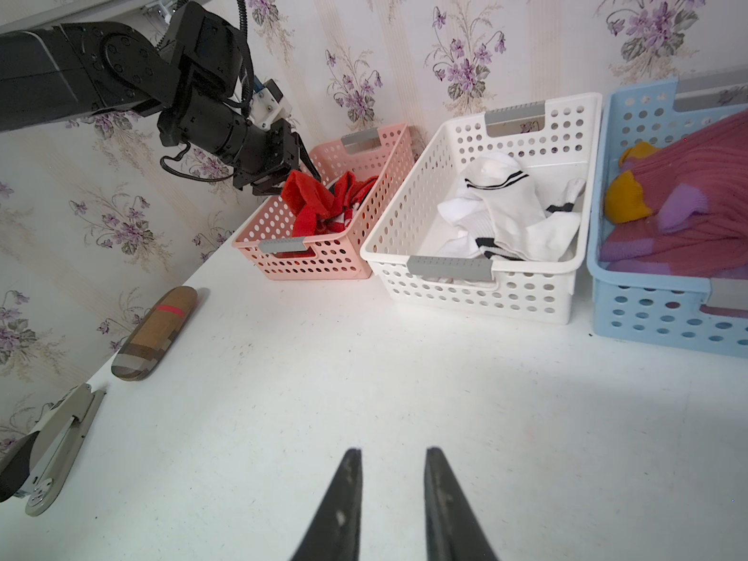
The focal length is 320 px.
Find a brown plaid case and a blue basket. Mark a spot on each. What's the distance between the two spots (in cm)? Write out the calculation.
Brown plaid case: pixel (154, 334), depth ≈ 48.7 cm
Blue basket: pixel (646, 308), depth ≈ 23.2 cm
Difference across the image ≈ 54.6 cm
Depth difference = 48.7 - 23.2 = 25.5 cm
Total distance = sqrt(difference across the image^2 + depth difference^2) = sqrt(54.6^2 + 25.5^2) = 60.3 cm
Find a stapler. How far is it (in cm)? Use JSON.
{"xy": [31, 470], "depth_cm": 37.1}
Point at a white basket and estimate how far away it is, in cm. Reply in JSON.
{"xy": [532, 288], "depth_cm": 26.8}
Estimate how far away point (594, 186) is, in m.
0.28
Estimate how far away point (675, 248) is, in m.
0.28
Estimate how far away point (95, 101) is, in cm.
27.0
